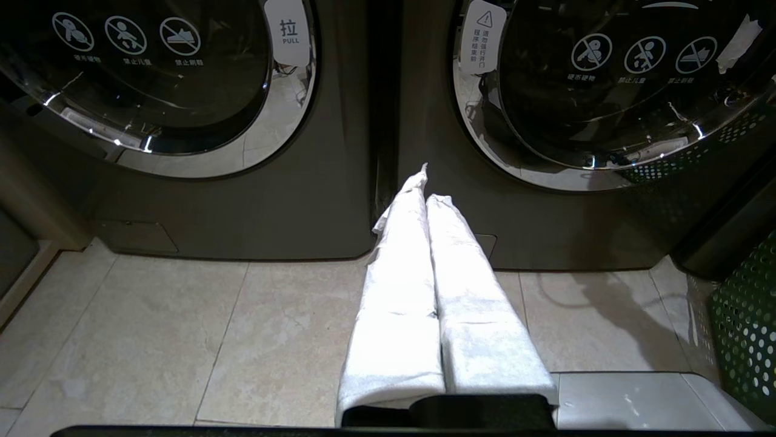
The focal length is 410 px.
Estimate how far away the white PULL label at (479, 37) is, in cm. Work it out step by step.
Actual size ≈ 5.4 cm
Edge pixels: (461, 34), (499, 41)
Size in the image = √((499 − 461)² + (41 − 34)²) = 39 px
Distance from the camera = focal length × actual size ÷ size in the image = 410 × 5.4 ÷ 39 = 56.8 cm
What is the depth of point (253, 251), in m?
0.96
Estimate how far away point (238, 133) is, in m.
0.69
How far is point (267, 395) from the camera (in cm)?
80.8
